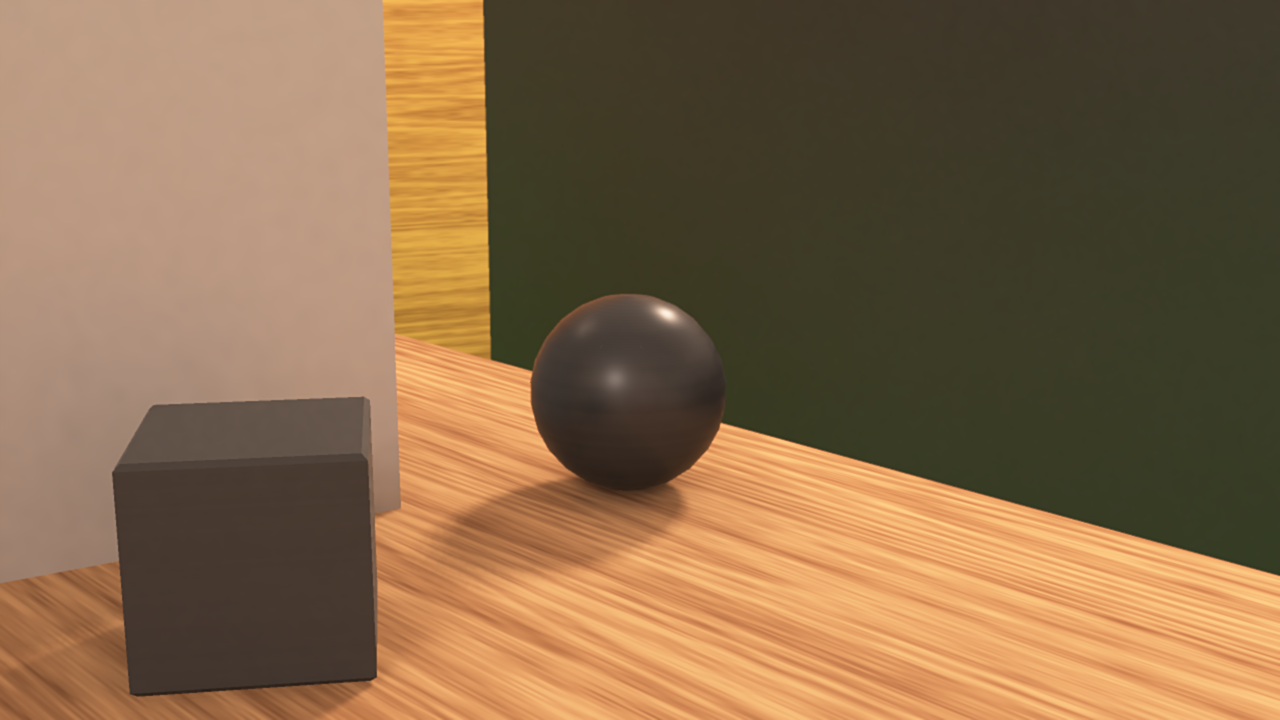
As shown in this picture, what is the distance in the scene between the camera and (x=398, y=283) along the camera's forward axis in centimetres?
297.3

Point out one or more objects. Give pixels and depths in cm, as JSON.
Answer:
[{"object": "cube", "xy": [248, 546], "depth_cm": 26.7}]

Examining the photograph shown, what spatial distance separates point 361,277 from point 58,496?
0.082 metres

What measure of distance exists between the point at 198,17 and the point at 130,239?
0.162 ft

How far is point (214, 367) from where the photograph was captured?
341mm

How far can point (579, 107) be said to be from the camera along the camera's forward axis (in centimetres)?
102.3

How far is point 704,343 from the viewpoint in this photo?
375mm

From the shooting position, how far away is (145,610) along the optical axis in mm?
266

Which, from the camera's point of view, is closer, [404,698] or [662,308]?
[404,698]

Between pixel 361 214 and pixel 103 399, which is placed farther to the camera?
pixel 361 214

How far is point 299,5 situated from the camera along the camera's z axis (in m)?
0.336

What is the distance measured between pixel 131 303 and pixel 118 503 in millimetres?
79

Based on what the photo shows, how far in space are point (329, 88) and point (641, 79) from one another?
0.646m

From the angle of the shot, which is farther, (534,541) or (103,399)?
(534,541)

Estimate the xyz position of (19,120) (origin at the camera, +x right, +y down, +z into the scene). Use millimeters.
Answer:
(-126, -49, 309)

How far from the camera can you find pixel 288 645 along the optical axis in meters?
0.272

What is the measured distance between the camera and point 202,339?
33.8 centimetres

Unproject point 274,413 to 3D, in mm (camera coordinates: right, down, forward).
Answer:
(-70, 10, 294)
